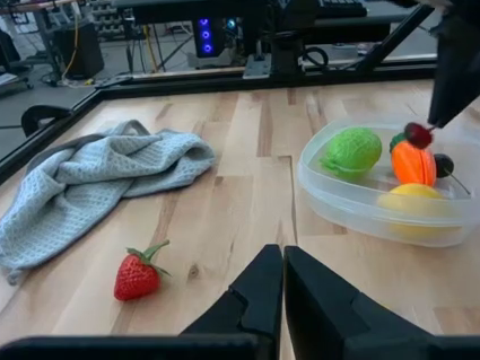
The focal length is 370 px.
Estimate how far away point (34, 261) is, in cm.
31.3
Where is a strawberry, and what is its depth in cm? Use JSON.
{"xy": [138, 275], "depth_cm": 27.2}
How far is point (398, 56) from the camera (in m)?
0.698
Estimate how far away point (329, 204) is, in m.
0.305
